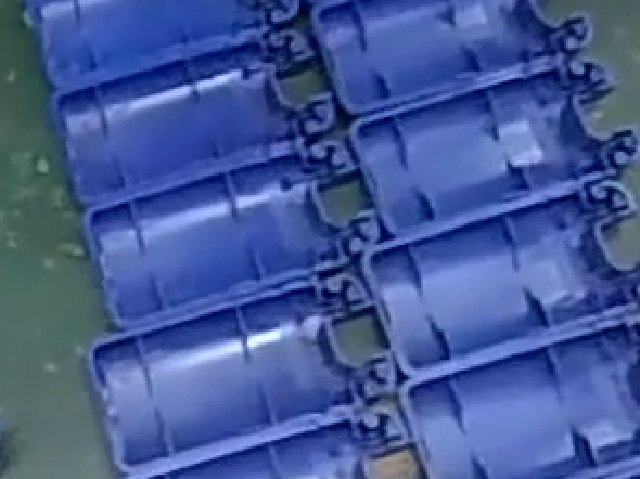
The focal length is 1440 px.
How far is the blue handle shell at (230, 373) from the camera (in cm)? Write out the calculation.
Edge pixels: (94, 391), (364, 311)
True span ≈ 9.2 cm
Span in pixels = √((364 - 94)² + (391 - 311)²) = 282 px
Distance = focal length × true span / span in pixels = 1440 × 9.2 / 282 = 47.0 cm
